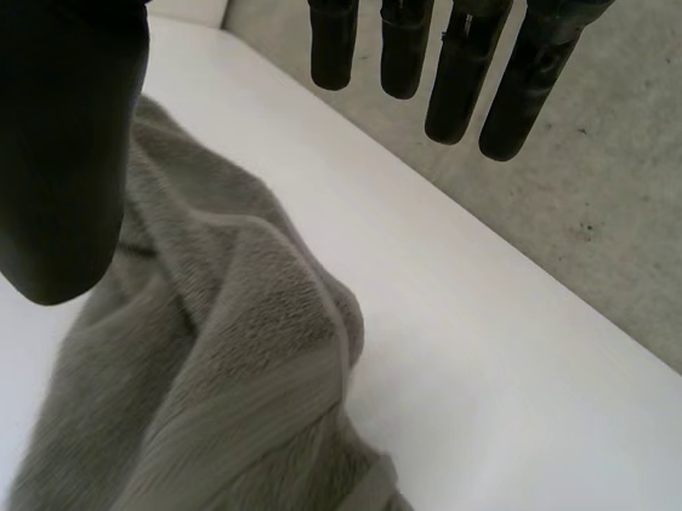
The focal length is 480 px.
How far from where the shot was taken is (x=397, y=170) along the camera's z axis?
0.70m

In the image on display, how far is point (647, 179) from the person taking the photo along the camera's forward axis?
1.795ft

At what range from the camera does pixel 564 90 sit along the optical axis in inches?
22.90

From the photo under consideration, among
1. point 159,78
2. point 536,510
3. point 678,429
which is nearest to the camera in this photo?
point 536,510

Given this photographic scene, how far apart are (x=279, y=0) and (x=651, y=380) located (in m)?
0.81

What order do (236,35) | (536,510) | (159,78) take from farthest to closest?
(236,35) > (159,78) > (536,510)

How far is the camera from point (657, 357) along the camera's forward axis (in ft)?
1.88

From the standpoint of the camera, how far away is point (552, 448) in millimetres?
399

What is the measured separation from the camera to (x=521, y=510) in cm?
35.0

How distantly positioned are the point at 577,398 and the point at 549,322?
0.10 metres

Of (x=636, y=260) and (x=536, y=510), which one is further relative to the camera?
(x=636, y=260)

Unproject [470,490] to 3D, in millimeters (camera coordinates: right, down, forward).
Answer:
(91, 166, 347)

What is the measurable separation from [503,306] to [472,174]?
0.740ft

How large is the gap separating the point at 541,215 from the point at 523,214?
0.02 metres

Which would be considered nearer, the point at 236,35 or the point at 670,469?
the point at 670,469

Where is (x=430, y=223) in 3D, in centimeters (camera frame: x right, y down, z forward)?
(11.1, -4.0, 60.5)

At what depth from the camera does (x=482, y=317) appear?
1.628 feet

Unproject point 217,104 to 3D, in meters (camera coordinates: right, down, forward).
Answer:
(-0.166, -0.203, 0.631)

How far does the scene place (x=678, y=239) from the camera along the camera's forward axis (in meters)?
0.54

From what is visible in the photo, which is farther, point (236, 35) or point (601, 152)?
point (236, 35)

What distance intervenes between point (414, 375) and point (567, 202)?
0.34 metres

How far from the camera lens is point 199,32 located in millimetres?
855

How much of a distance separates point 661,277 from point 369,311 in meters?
0.36
